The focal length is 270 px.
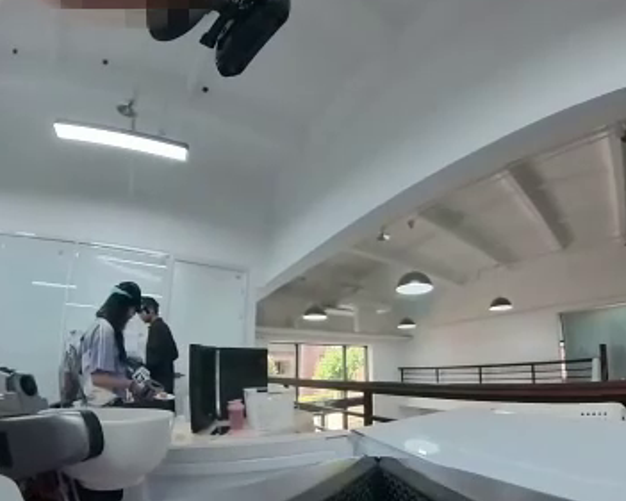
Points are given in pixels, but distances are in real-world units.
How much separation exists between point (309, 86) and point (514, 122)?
2233 millimetres

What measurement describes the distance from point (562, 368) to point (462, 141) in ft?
20.327

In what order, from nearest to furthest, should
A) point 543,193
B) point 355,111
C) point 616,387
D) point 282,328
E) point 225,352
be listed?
point 616,387
point 225,352
point 355,111
point 543,193
point 282,328

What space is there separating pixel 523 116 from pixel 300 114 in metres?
2.511

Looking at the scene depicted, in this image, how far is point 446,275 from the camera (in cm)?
579.1

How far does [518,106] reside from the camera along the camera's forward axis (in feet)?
3.436

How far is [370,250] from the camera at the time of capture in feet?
17.524

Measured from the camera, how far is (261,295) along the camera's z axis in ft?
12.647

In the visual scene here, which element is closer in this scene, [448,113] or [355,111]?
[448,113]

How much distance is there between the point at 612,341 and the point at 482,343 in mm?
3128

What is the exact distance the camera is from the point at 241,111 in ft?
9.977

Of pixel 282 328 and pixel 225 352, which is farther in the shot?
pixel 282 328

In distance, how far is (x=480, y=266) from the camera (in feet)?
18.895

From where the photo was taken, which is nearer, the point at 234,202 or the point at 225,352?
the point at 225,352

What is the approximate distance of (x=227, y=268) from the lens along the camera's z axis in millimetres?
3628

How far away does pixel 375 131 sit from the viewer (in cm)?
210.0

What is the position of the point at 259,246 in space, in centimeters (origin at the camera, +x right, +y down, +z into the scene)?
(-74.7, -6.0, 390.3)

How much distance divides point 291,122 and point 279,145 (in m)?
0.317

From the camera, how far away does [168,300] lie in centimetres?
320.1

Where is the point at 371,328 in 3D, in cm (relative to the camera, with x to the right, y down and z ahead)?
(146.6, 197.9, 654.9)

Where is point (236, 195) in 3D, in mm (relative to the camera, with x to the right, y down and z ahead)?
(-1078, -788, 3957)

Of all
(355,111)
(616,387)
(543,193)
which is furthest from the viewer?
(543,193)

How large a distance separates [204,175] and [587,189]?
5762 millimetres
